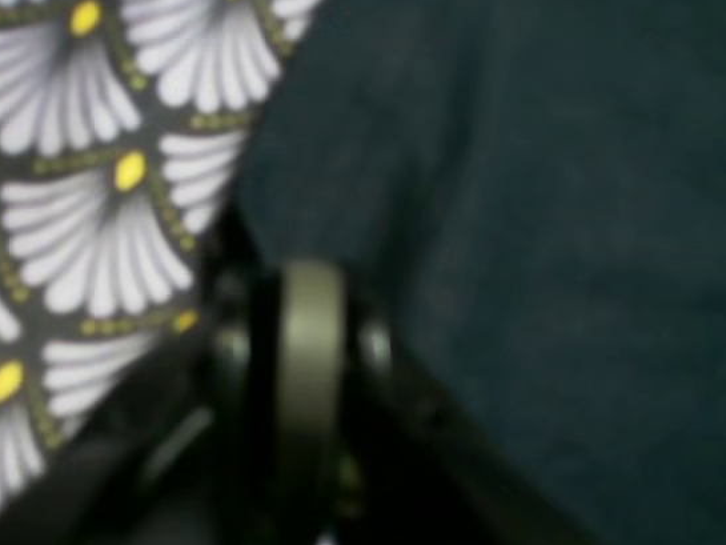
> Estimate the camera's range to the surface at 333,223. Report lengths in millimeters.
158
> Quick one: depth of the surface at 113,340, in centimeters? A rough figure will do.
14
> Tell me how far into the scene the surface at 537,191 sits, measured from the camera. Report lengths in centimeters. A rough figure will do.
16
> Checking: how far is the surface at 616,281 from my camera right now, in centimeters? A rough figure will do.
16
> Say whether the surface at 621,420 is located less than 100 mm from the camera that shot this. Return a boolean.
false
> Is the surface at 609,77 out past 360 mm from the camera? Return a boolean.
false
